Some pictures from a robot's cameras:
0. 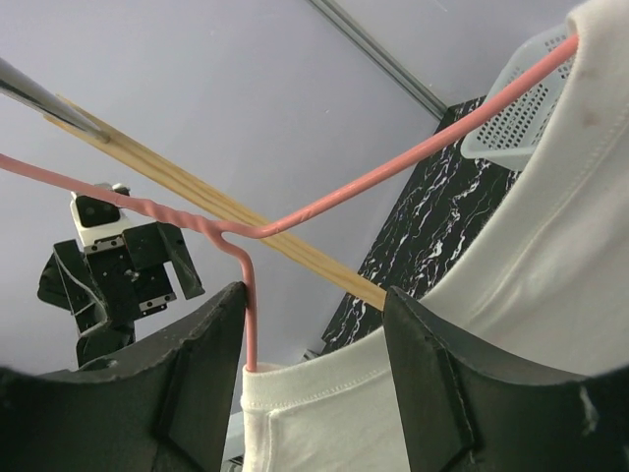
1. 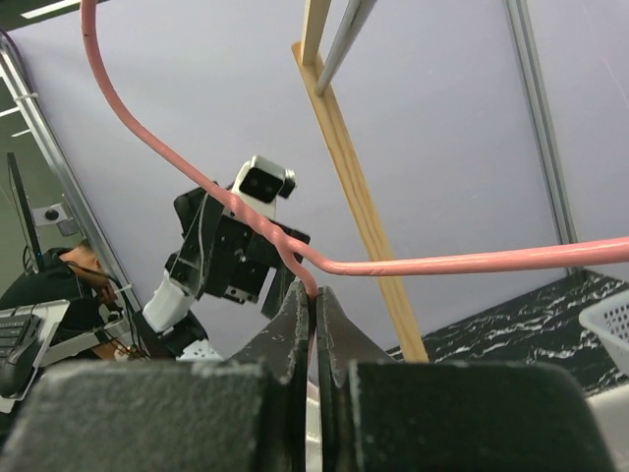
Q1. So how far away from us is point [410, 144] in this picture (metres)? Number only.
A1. 0.887

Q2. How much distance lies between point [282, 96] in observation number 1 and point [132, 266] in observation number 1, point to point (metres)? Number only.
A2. 0.506

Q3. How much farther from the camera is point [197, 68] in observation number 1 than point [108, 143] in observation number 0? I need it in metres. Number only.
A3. 0.471

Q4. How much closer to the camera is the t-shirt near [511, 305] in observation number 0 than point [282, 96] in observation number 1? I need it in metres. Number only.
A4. 0.668

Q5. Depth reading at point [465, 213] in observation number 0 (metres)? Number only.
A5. 0.764

